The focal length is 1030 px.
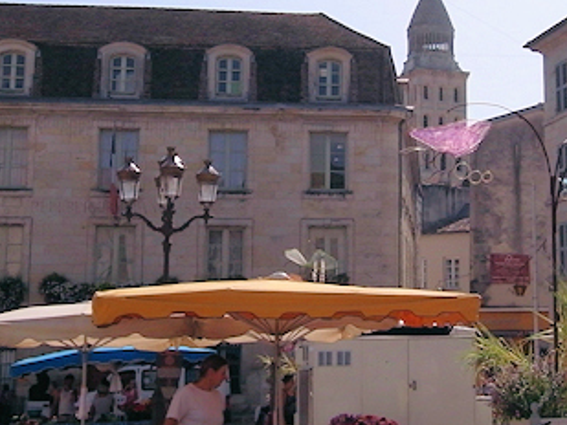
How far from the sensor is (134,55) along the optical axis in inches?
1254

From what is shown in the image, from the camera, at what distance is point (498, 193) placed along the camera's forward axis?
42.2 m

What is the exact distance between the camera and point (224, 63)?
3186 centimetres

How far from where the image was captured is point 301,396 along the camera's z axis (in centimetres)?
2004

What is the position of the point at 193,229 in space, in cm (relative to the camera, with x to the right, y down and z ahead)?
(-257, 51, 3039)

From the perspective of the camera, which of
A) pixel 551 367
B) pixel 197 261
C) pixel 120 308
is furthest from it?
pixel 197 261

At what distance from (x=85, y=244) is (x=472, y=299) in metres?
23.1

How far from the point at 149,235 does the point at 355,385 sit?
523 inches

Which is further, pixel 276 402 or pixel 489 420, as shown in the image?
pixel 489 420

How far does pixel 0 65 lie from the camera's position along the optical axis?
31862 mm

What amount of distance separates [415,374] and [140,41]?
17434 mm

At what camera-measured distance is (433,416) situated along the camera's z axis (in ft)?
61.6

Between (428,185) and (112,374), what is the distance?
1476 inches

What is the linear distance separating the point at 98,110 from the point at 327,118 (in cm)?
672

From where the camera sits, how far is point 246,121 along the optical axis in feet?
101

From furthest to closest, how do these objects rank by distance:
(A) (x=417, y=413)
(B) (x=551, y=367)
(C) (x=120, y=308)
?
(A) (x=417, y=413) → (B) (x=551, y=367) → (C) (x=120, y=308)

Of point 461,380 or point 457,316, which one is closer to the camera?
point 457,316

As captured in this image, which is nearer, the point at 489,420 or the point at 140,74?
the point at 489,420

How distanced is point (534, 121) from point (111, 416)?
23.1 m

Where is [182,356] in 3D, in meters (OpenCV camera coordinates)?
(-1.75, 2.54, 18.38)

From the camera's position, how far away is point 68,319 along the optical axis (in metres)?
10.0

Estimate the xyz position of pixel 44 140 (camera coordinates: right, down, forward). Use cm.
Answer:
(-688, -210, 3103)

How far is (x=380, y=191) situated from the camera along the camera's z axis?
100ft
